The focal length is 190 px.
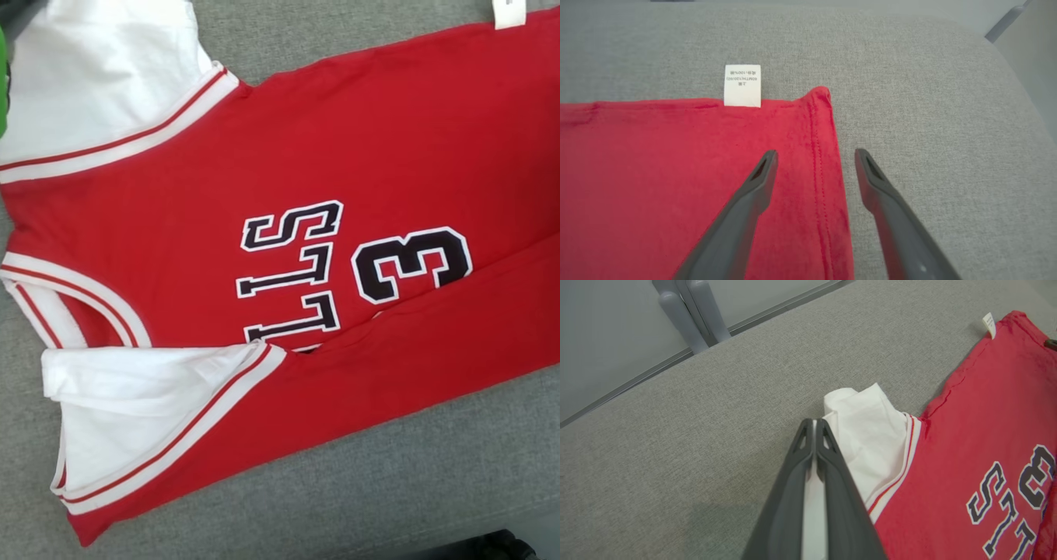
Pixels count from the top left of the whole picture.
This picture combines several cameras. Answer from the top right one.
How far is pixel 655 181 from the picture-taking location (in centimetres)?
11.9

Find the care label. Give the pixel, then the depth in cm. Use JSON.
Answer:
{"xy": [742, 85], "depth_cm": 14.1}

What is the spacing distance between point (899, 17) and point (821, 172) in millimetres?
232

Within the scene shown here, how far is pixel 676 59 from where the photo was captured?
167 mm

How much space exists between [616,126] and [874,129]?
0.192 metres

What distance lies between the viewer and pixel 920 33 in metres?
0.221

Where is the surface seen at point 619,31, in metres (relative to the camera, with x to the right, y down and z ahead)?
(-0.188, -0.109, 0.179)

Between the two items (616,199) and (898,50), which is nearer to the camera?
(616,199)

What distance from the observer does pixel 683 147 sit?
12.9 cm

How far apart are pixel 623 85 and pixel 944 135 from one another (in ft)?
0.888

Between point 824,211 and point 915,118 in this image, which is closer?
point 824,211

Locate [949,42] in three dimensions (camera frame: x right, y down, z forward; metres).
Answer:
(0.170, -0.117, 0.223)

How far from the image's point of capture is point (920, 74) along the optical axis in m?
0.190

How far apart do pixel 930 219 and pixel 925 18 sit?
0.832 feet

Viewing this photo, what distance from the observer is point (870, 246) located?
121 mm

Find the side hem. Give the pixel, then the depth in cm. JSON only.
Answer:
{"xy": [823, 175], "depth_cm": 12.9}

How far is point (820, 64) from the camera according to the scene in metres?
0.179

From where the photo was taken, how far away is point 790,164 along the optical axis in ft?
0.433

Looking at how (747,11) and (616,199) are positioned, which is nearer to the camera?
(616,199)
